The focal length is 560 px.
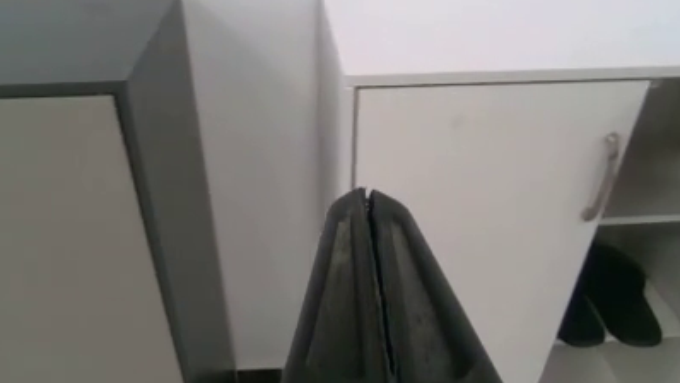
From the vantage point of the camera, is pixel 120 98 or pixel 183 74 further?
pixel 183 74

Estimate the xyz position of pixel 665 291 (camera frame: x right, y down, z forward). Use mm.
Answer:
(518, 160, 899)

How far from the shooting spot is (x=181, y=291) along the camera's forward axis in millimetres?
683

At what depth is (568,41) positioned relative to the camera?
1.916 ft

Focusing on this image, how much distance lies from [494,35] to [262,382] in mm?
880

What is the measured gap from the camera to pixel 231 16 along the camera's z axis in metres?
0.770

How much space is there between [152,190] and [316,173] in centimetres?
37.8

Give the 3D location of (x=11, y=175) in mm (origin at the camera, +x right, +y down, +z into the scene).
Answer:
(-312, -15, 527)

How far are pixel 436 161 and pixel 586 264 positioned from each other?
1.649ft

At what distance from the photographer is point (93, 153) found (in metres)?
0.523

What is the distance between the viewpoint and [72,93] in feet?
1.614

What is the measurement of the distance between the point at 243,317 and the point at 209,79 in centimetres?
49.0

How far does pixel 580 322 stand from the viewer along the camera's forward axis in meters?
0.845

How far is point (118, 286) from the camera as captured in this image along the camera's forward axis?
61.8cm

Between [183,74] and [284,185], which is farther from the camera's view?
[284,185]

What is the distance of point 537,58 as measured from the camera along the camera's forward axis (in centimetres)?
54.3

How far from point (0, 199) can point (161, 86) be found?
20.1 centimetres

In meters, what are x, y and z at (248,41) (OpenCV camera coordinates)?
(-0.127, -0.205, 0.791)

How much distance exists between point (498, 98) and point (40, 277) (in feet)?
1.677

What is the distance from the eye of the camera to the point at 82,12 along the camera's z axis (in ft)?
2.157

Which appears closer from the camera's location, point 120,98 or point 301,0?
point 120,98

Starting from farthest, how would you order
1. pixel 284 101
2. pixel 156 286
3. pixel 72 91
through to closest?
pixel 284 101, pixel 156 286, pixel 72 91

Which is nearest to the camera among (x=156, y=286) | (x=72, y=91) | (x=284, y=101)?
(x=72, y=91)
